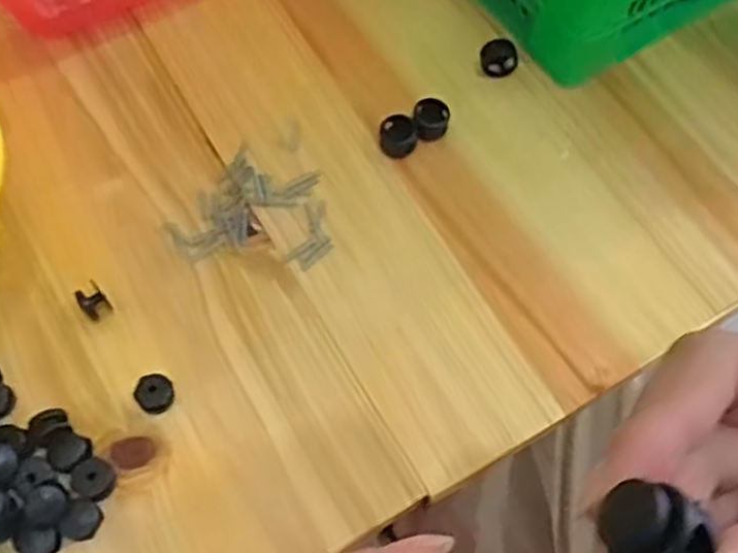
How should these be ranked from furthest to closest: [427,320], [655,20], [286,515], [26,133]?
1. [655,20]
2. [26,133]
3. [427,320]
4. [286,515]

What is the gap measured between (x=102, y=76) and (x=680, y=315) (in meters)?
0.274

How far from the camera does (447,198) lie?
1.139ft

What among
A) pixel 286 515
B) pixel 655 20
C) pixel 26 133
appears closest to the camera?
pixel 286 515

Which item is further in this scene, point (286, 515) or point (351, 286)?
point (351, 286)

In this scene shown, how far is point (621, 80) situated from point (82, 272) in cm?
25.8

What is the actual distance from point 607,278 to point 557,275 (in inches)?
0.82

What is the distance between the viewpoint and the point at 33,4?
0.384m

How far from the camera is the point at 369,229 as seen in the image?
0.340 m

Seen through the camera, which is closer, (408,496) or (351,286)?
(408,496)

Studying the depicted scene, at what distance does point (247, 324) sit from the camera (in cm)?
31.9

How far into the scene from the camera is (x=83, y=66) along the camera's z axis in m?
0.372

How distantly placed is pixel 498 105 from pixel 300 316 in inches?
5.43

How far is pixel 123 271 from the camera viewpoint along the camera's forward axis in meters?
0.327

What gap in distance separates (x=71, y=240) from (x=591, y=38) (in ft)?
0.783

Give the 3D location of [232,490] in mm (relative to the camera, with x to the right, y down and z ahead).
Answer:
(-48, 76, 289)

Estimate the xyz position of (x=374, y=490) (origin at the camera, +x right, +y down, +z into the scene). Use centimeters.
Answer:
(0.2, 7.8, 29.1)

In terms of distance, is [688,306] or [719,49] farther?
[719,49]

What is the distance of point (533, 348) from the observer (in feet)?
1.043

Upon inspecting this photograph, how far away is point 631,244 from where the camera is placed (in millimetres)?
339

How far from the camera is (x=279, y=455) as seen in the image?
29.6 cm

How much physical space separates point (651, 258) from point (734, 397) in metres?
0.191

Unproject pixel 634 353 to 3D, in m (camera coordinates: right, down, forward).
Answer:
(0.106, 0.031, 0.315)
